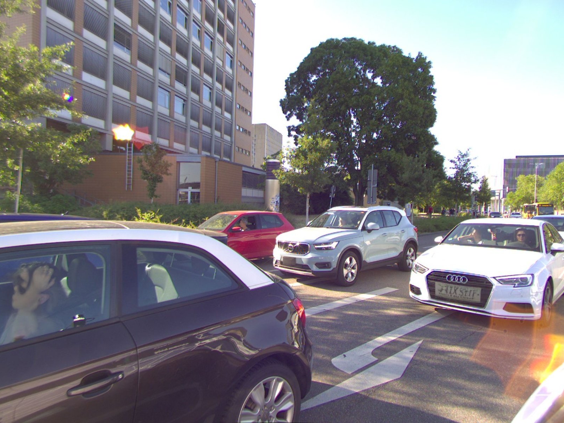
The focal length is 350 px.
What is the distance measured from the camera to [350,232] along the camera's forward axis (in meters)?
7.32

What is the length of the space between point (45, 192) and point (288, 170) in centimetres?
1953

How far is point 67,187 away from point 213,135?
25.6m

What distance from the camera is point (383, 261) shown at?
8.11 m

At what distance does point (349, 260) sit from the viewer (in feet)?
23.2

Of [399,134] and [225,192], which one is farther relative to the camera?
[399,134]

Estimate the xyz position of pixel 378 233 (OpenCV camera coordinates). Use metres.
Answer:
(2.15, 0.48, 7.89)

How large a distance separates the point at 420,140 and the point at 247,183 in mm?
17096

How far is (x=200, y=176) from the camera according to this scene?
27.1 m

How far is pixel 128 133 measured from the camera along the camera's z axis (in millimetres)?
35652

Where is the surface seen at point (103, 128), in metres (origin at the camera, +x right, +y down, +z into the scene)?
(-16.72, -7.55, 32.41)

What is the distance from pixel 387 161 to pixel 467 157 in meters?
7.38

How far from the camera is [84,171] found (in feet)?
81.7

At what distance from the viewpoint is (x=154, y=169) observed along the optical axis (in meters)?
21.0

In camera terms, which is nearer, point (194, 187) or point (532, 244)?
point (532, 244)

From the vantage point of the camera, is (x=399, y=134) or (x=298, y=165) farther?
(x=399, y=134)

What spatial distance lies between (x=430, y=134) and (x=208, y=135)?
3063cm

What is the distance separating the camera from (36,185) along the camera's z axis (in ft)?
82.3

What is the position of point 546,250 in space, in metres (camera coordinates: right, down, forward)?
(3.81, 0.54, 5.15)

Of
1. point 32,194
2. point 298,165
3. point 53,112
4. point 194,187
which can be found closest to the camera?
point 53,112

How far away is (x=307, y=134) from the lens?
14.8 m

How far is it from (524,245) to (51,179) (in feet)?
97.1

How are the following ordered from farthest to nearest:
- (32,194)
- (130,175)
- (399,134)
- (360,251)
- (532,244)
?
(399,134)
(130,175)
(32,194)
(360,251)
(532,244)
